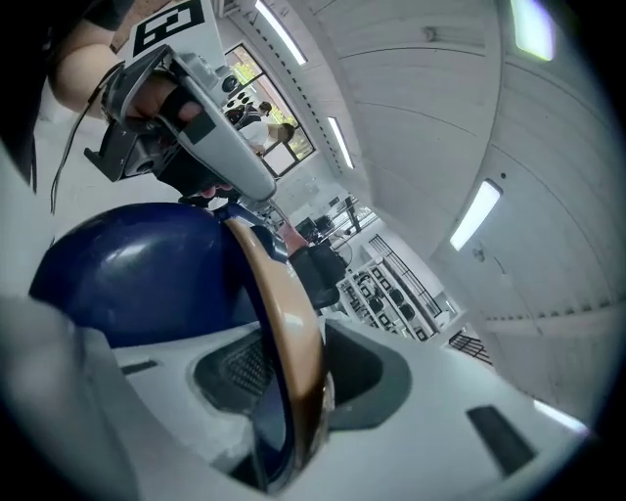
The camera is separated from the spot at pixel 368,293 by 2.75 metres.
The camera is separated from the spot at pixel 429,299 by 5.84 metres.
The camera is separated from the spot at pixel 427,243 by 2.56 metres.
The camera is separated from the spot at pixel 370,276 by 2.89 metres.
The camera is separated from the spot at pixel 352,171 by 3.62 metres.
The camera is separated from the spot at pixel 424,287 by 6.06 metres.
